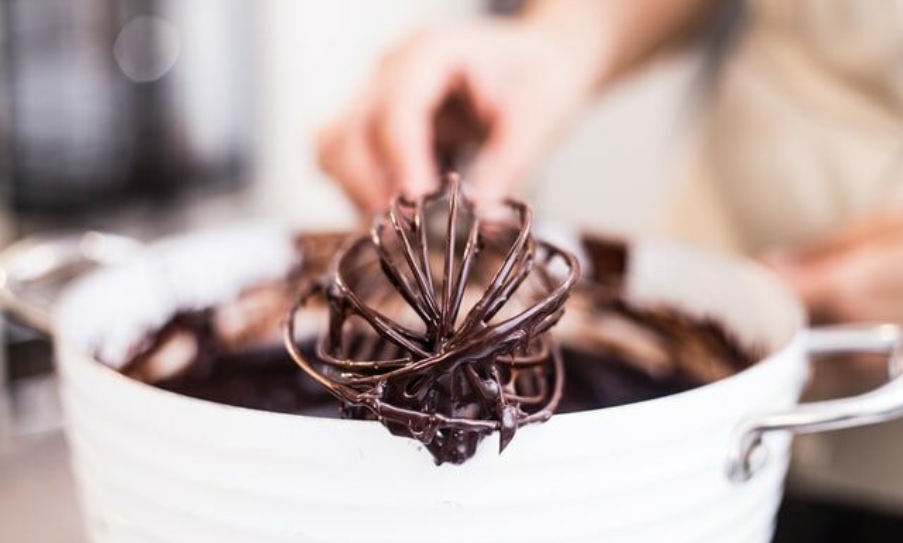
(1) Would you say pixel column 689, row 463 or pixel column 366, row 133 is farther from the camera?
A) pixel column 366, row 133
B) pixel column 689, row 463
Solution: A
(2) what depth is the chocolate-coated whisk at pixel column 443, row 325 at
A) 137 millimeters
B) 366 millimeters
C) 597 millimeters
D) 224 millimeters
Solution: B
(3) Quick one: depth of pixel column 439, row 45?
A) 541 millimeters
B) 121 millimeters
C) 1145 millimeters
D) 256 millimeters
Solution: A
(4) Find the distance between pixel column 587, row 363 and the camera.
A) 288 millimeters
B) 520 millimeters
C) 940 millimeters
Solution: B
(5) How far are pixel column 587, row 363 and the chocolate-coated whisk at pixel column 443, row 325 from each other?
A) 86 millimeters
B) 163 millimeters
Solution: B
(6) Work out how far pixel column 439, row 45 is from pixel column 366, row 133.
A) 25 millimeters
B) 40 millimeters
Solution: B
